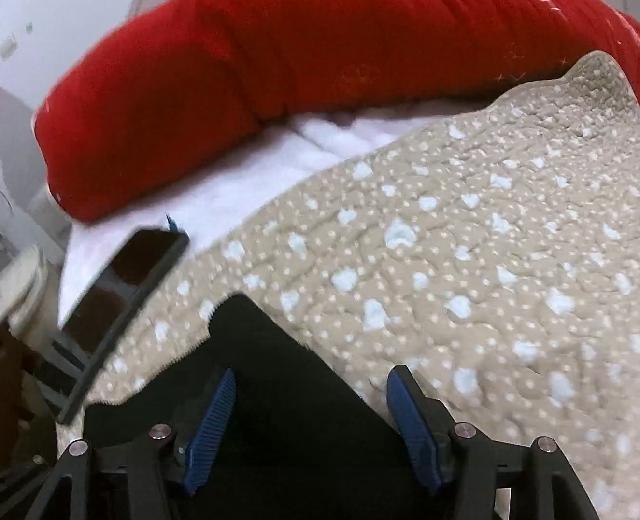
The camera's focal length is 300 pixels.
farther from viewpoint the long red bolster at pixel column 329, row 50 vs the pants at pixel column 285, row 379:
The long red bolster.
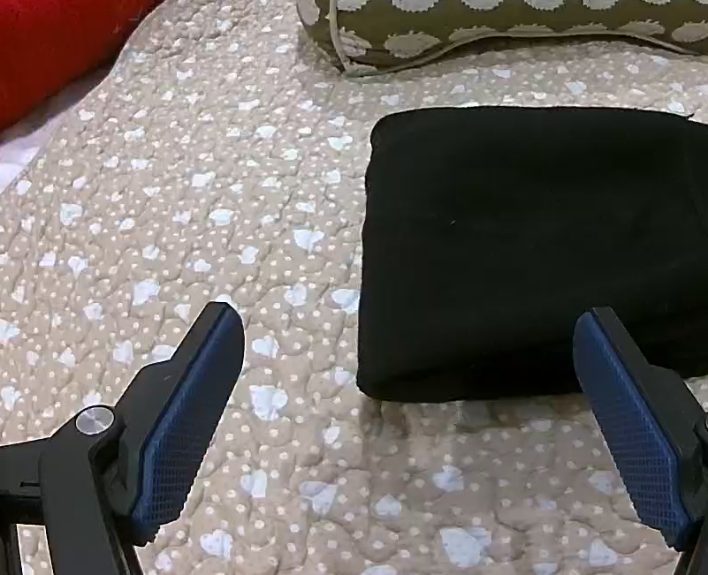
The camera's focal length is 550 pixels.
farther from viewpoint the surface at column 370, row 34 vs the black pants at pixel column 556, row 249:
The surface at column 370, row 34.
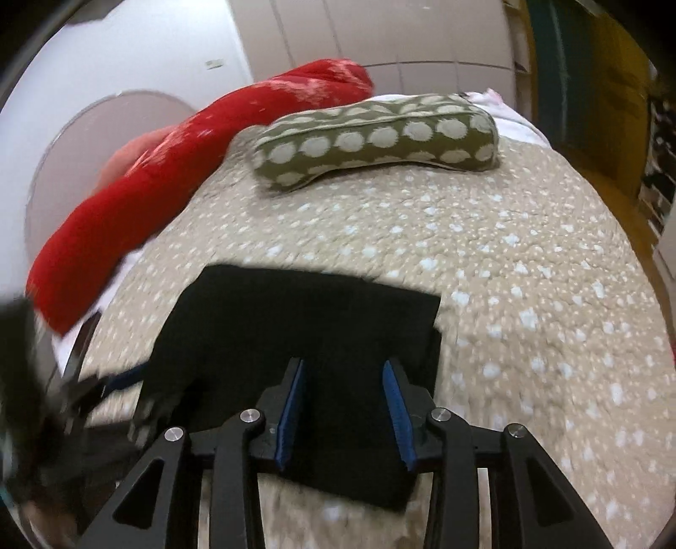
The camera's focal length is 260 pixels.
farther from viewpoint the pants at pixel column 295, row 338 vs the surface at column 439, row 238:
The surface at column 439, row 238.
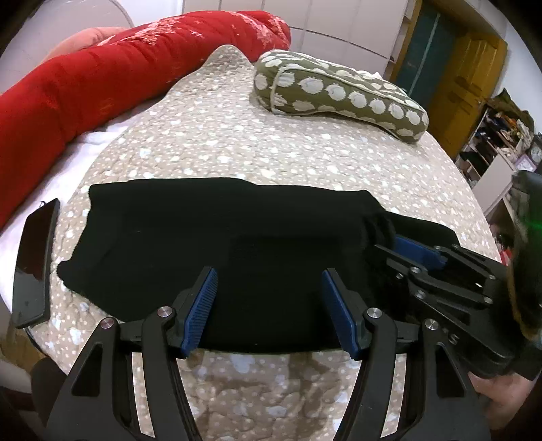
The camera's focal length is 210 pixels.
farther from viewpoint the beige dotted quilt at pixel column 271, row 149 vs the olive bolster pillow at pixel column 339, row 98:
The olive bolster pillow.
